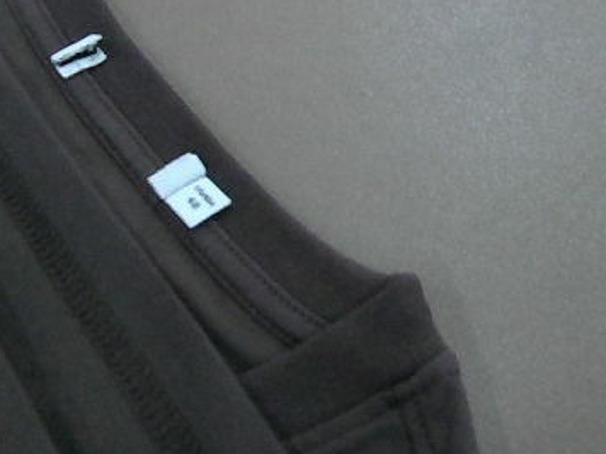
Looking at this photo, what's the depth of the surface at (x=480, y=364)? In m, please.
=> 0.173 m
Could you check if the surface at (x=252, y=198) is closer to the camera than 0.1 m? (yes/no)
=> No
What is the depth value of the surface at (x=16, y=356)? In m, please.
=> 0.188 m
Distance from camera to the surface at (x=501, y=300): does it exceed 0.08 m? (yes/no)
=> Yes
Estimate the distance from the camera to the surface at (x=586, y=189). In m, please.
=> 0.185 m
